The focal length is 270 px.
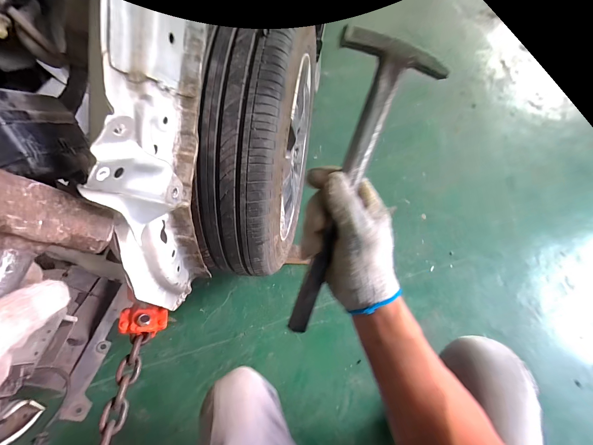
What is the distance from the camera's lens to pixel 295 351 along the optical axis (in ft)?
2.509

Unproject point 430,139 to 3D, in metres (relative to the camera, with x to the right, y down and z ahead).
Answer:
(0.558, -0.346, 1.121)

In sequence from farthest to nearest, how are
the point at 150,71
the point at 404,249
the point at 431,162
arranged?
1. the point at 431,162
2. the point at 404,249
3. the point at 150,71

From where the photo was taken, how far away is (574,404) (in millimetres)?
745

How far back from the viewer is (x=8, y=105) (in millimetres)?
235

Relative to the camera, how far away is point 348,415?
69.5cm

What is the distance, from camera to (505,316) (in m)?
0.827

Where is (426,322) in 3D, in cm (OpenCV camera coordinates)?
(39.8, 30.6, 82.7)

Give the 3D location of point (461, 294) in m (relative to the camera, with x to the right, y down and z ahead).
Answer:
(0.521, 0.228, 0.854)

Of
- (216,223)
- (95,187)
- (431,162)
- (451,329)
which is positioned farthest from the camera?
(431,162)

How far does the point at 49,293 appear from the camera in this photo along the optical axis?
19.1 cm

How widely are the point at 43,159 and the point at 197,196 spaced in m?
0.208

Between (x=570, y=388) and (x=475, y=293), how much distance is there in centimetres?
32.7

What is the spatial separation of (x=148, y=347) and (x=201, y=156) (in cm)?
63.5

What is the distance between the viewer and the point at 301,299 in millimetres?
309

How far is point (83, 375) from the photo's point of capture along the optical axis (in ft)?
2.067

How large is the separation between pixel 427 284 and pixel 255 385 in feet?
1.982

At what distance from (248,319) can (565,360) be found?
0.917 metres

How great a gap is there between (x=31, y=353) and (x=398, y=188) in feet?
3.624

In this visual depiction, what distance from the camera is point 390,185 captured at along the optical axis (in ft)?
3.513

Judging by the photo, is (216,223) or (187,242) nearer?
(187,242)

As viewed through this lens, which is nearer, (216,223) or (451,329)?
(216,223)

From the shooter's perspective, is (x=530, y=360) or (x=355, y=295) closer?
(x=355, y=295)
